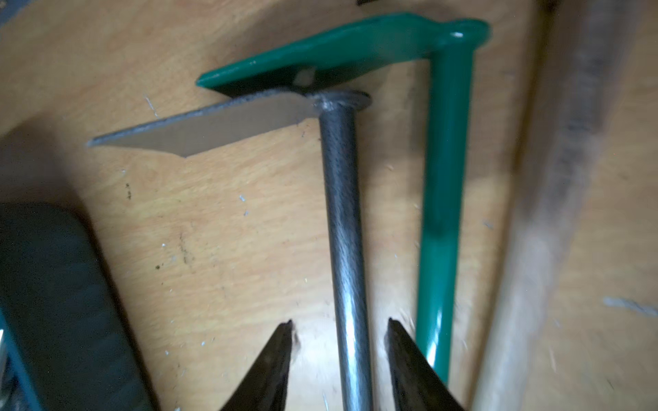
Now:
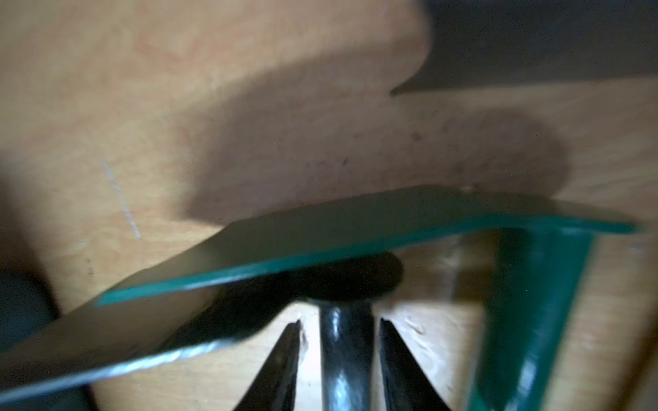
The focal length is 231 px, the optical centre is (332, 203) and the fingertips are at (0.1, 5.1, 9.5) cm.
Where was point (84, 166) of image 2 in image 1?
[128, 103]
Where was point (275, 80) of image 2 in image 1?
[280, 9]
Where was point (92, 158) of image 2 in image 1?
[136, 95]
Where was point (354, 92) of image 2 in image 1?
[334, 8]
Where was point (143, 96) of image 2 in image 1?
[181, 37]
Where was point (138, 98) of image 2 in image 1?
[177, 39]
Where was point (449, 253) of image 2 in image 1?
[405, 106]
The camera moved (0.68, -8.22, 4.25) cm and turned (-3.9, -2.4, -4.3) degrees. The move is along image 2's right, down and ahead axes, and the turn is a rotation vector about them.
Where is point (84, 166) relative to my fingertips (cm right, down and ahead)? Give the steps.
Match in image 1: (128, 103)
Lens distortion: small
Without the rotation = (128, 103) rotated by (3.9, 2.4, 4.3) degrees = (147, 73)
Disparity in y = 73 − 166 = -93 px
Pixels from centre = 73 − 203 = -130 px
Depth = (focal length × move down − pixels from centre × move ahead) / disparity = (231 × (-8.22) − (-130) × 4.25) / (-93) = (-1898.82 − (-552.5)) / (-93) = -1346.32 / (-93) = 14.5 cm
Right of the camera ≈ -15.7 cm
Down from the camera ≈ -2.2 cm
Offset = (right, down, depth) − fingertips = (-15.7, -2.2, 14.5) − (0.1, 5.1, 9.5) = (-15.8, -7.3, 5.0) cm
Would closing now pinch that exact spot? no
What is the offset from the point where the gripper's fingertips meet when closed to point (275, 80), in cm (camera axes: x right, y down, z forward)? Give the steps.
Match in image 1: (280, 9)
Lens distortion: small, but non-square pixels can throw off triangulation
Estimated depth ≈ 10.4 cm
Right of the camera ≈ -2.6 cm
Down from the camera ≈ -5.2 cm
Offset = (right, down, depth) − fingertips = (-2.6, -5.2, 10.4) − (0.1, 5.1, 9.5) = (-2.7, -10.3, 0.9) cm
Would closing now pinch that exact spot? no
